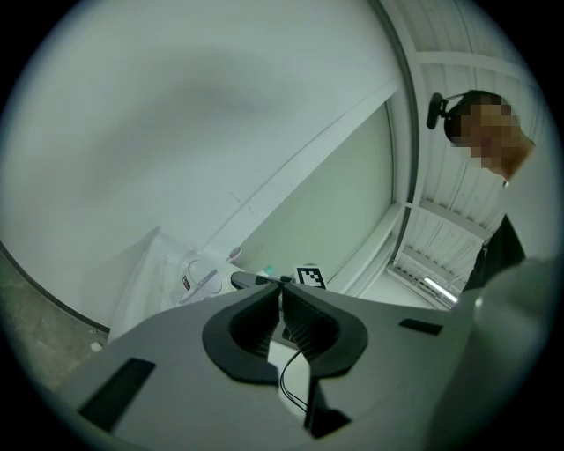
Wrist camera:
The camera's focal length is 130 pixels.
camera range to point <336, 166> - 74.8 cm.
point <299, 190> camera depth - 68.2 cm.
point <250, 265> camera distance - 73.3 cm.
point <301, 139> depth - 38.3 cm.
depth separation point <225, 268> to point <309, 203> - 35.2 cm.
